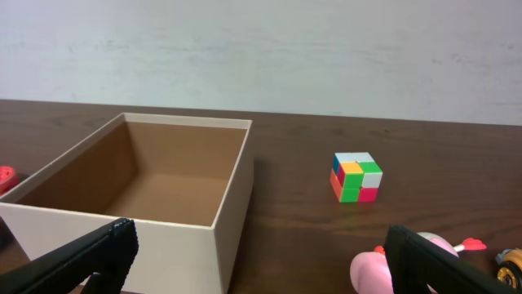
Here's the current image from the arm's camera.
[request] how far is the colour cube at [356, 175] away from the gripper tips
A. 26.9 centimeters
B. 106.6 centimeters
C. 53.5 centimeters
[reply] A.
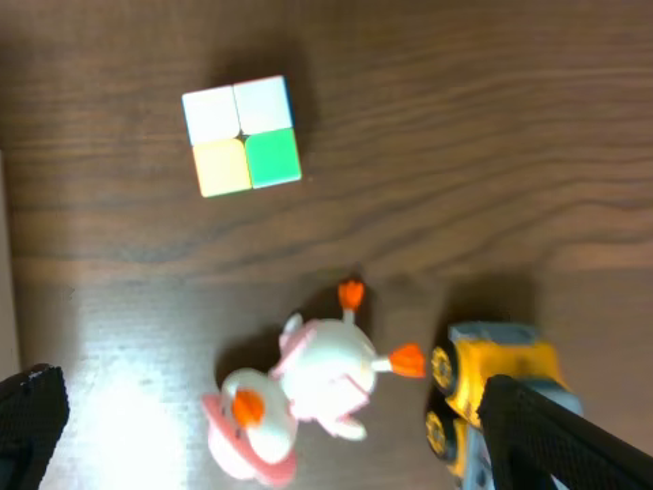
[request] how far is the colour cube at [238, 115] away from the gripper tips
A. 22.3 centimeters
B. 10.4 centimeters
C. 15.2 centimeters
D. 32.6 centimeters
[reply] C.
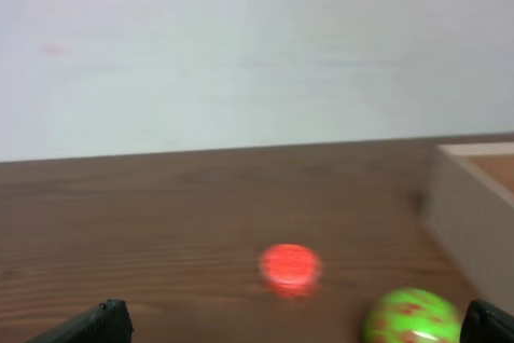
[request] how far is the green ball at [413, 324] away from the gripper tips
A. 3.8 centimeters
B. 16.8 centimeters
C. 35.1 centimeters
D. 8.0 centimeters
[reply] B.
